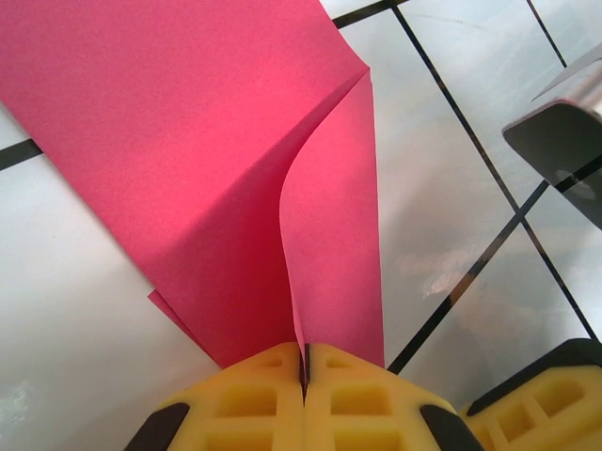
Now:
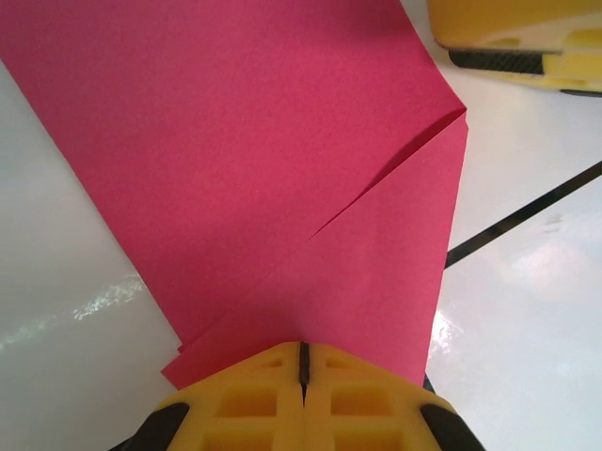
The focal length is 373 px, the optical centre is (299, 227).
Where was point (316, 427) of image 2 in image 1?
on the gripper
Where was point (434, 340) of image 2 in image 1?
hidden
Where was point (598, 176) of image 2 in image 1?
[503, 241]
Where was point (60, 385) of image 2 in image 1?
out of view
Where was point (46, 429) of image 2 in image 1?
out of view
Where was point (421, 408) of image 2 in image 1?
on the gripper
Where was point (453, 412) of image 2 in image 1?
on the gripper
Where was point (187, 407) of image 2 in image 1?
on the gripper
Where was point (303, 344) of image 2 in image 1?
on the gripper
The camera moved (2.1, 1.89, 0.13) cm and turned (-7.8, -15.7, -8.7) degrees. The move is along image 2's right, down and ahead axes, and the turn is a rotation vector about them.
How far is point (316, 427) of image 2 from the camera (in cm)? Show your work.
Match in image 1: it moves with the camera, so can't triangulate
Depth by eye ≈ 5.8 cm
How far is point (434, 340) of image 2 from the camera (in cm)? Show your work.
Match in image 1: hidden, so can't triangulate
Depth by eye ≈ 10.4 cm
